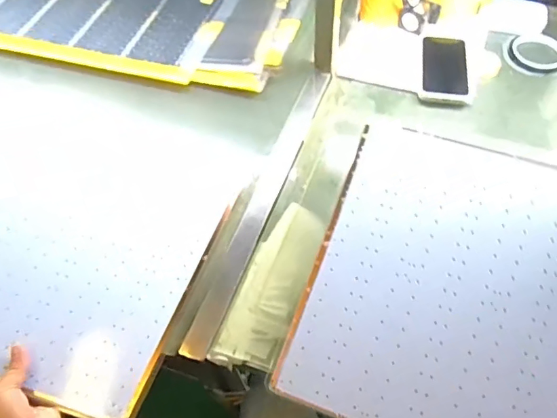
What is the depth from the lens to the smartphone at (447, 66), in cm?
72.0
